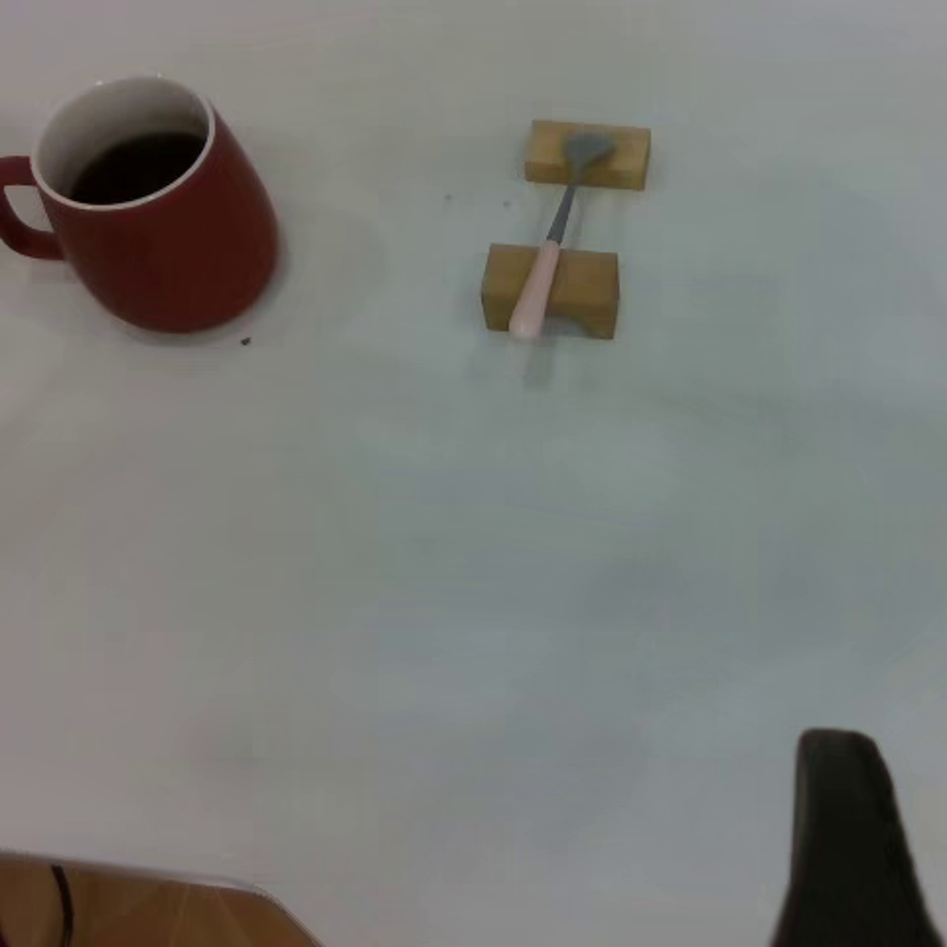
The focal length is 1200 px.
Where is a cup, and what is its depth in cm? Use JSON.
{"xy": [166, 245], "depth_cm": 52.2}
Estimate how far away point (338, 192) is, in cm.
61.1
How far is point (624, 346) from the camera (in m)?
0.567
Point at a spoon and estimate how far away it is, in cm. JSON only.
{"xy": [541, 275], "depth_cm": 53.7}
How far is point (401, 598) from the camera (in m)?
0.506
